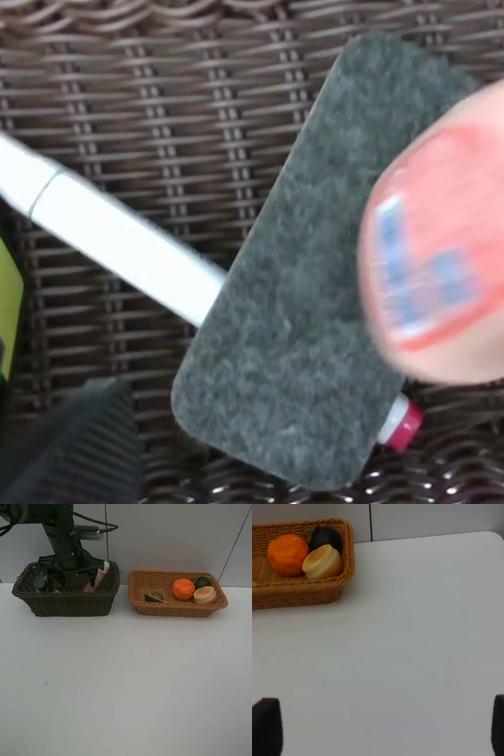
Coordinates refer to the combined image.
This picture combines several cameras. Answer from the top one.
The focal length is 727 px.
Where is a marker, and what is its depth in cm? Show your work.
Location: (111, 228)
Edge pixels: (66, 243), (100, 191)
Apparent size = √((100 − 66)² + (243 − 191)²) = 62 px
Physical size ≈ 1.6 cm
Depth = focal length × physical size / apparent size = 727 × 1.6 / 62 = 18.8 cm
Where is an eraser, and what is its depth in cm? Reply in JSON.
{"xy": [315, 276], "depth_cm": 17.9}
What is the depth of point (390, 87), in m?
0.185
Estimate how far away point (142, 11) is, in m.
0.200
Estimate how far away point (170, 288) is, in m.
0.190
